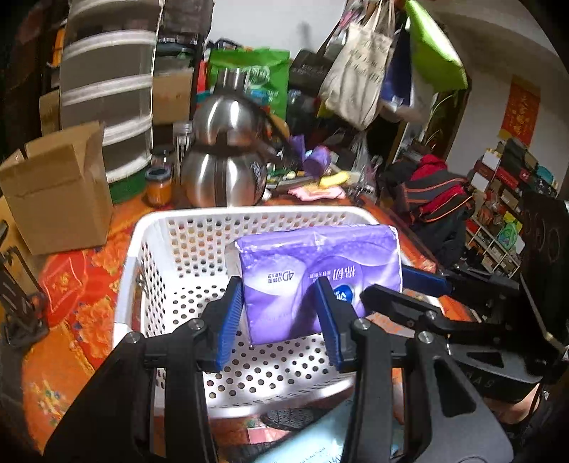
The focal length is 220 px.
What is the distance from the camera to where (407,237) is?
508 mm

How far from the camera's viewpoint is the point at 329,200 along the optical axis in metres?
0.57

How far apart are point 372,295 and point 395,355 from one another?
0.232ft

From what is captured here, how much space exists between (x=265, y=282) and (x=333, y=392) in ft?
0.32

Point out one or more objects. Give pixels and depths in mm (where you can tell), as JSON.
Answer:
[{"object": "cardboard box", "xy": [59, 185]}, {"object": "steel kettle", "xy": [222, 171], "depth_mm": 332}, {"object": "purple tissue pack", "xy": [317, 271], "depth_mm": 124}, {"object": "white perforated basket", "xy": [185, 228], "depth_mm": 245}, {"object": "orange tablecloth", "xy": [78, 303]}]

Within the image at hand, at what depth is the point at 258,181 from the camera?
1.222ft

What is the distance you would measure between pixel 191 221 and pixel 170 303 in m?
0.12

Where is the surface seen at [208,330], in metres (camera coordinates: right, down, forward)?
(-0.027, 0.040, 0.073)

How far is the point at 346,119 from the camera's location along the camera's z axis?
72.6 cm

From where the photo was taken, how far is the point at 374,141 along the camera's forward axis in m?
0.86

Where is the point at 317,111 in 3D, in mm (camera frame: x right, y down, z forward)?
(197, -586, 1012)

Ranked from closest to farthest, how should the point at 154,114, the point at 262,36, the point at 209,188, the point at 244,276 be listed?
the point at 244,276, the point at 209,188, the point at 154,114, the point at 262,36

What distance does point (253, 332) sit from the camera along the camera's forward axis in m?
0.11

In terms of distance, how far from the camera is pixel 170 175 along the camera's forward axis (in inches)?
15.94

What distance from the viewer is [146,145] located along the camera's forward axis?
416 millimetres

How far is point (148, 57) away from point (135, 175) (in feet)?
0.89

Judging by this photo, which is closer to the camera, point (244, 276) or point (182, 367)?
point (182, 367)

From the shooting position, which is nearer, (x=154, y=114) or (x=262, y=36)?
(x=154, y=114)
